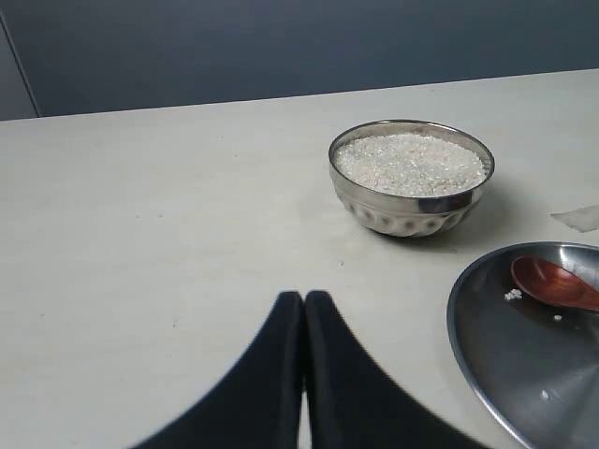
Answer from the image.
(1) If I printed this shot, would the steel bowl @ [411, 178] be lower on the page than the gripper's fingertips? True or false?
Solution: False.
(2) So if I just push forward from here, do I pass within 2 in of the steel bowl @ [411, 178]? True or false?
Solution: False.
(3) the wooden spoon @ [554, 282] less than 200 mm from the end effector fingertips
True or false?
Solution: False.
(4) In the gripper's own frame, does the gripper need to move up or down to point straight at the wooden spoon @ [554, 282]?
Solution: Down.
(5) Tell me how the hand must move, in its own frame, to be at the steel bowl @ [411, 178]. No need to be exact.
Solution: Right by 9 cm / down by 4 cm / forward by 26 cm.
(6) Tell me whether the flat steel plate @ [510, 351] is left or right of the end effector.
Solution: Right.
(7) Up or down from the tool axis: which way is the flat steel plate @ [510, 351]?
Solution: Down.
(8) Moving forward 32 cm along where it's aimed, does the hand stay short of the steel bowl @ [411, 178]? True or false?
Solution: False.
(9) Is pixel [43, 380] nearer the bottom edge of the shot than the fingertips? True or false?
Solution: True.
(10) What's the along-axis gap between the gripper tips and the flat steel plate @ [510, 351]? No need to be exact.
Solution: 15 cm.
